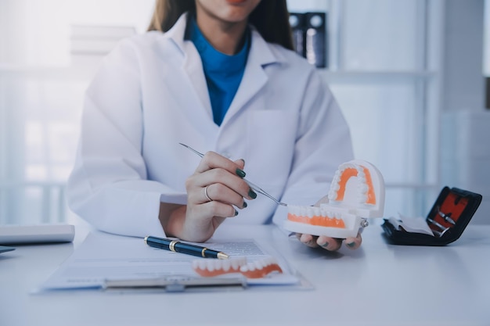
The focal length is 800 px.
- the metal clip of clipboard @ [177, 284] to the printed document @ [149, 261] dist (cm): 9.2
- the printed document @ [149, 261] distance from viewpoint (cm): 71.9
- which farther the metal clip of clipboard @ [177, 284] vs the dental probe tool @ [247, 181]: dental probe tool
